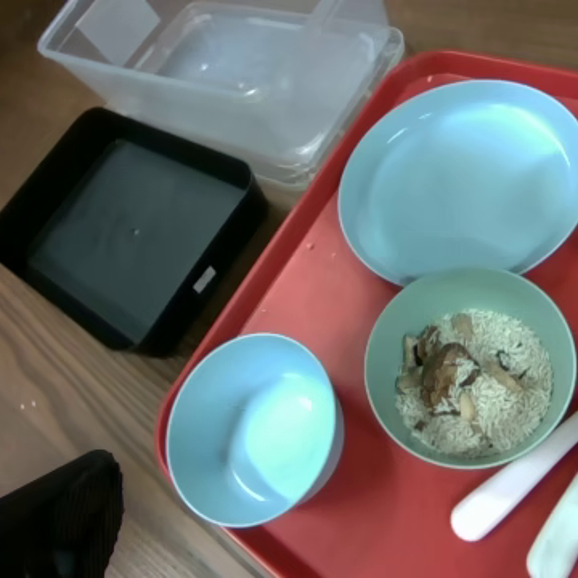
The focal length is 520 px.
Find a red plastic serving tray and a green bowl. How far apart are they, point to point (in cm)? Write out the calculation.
Red plastic serving tray: at (370, 530), depth ≈ 31.9 cm
Green bowl: at (448, 291), depth ≈ 33.5 cm
Difference across the image ≈ 15.5 cm
Depth difference = 33.5 − 31.9 = 1.6 cm
Distance = √(difference across the image² + depth difference²) = √(15.5² + 1.6²) = 15.6 cm
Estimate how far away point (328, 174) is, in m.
0.438
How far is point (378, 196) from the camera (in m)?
0.420
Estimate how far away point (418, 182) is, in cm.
41.4
